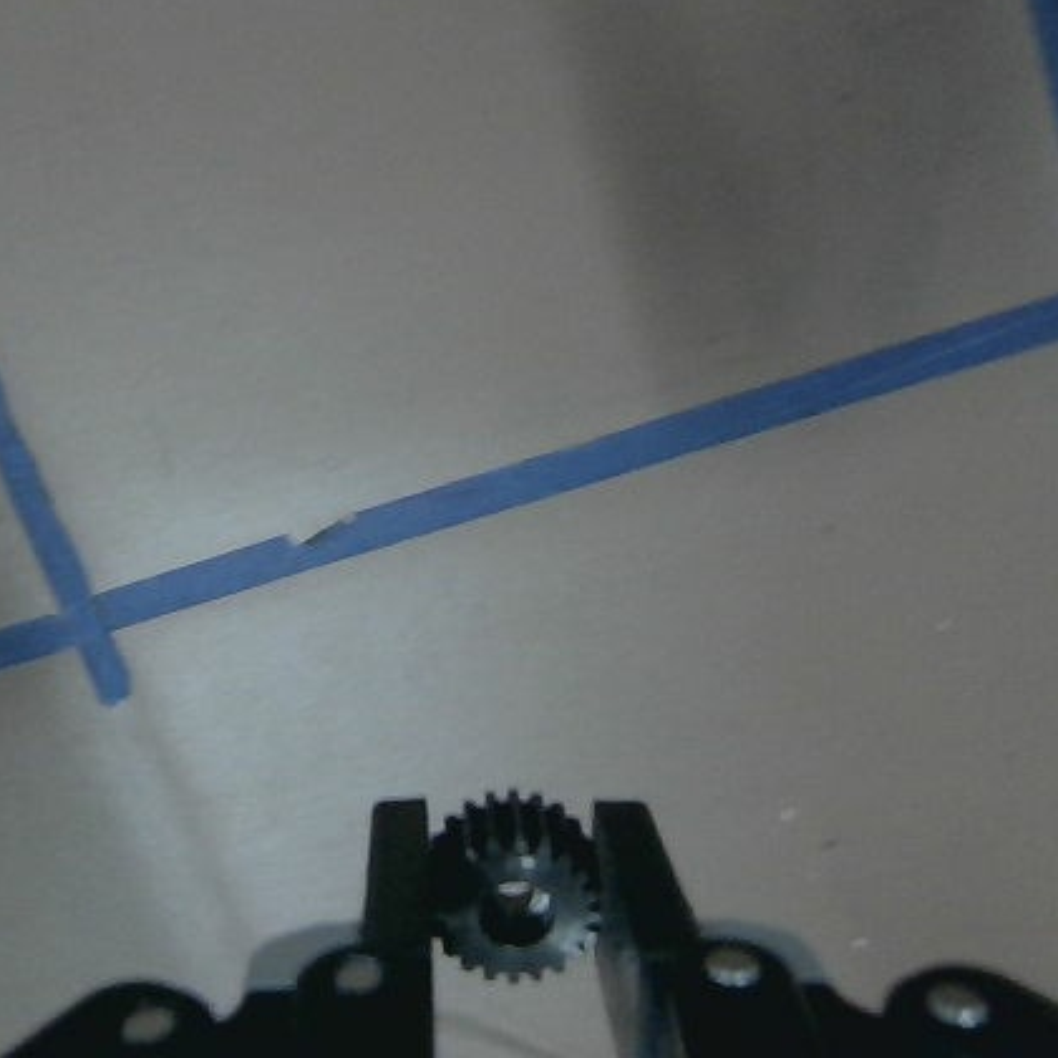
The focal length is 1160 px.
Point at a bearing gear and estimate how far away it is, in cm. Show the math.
Location: (510, 862)
Edges: (509, 792), (519, 975)
Size in the image = sqrt((519 - 509)**2 + (975 - 792)**2) = 183 px
True size ~ 2.2 cm
Depth = focal length * true size / size in the image = 1160 * 2.2 / 183 = 13.9 cm
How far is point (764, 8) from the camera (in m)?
0.238
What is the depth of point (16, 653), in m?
0.284
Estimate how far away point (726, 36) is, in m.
0.240
